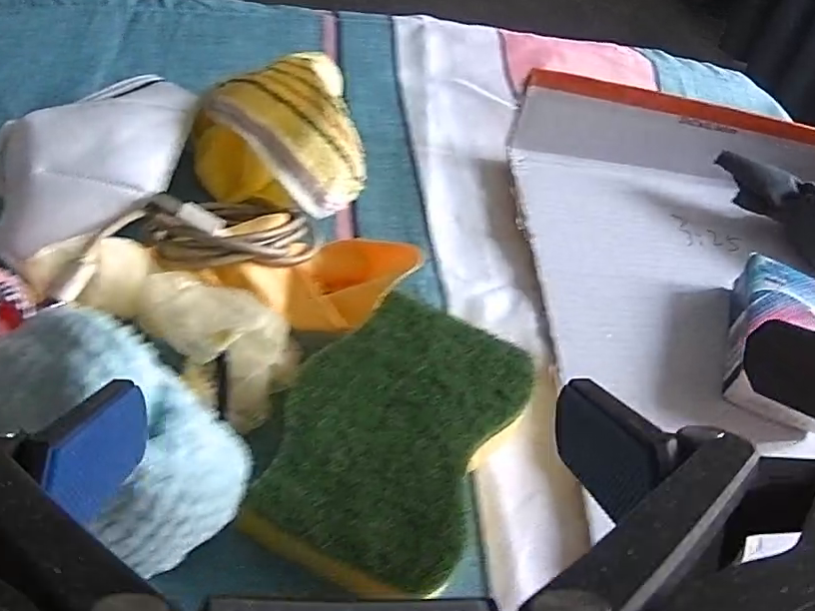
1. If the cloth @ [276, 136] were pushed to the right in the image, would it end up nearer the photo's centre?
Yes.
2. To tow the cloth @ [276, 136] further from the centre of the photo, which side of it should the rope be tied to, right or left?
Left.
